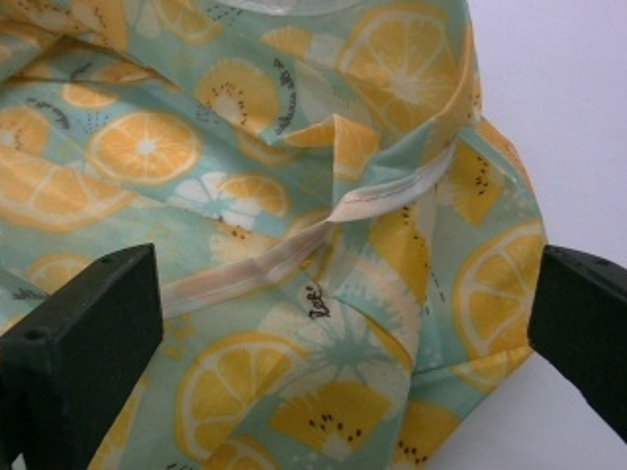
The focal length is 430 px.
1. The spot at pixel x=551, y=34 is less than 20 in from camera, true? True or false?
true
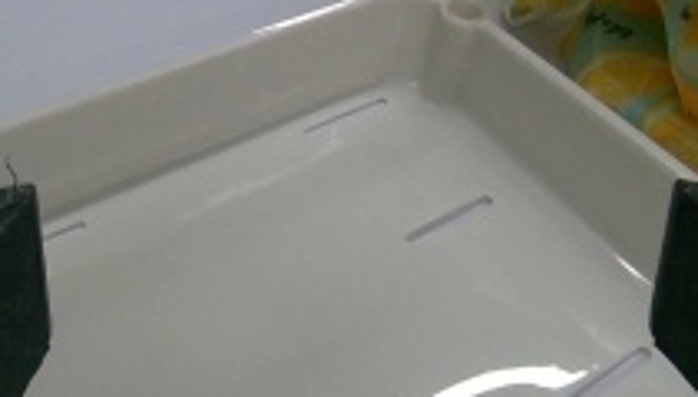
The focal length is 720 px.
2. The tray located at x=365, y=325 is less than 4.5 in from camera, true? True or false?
false
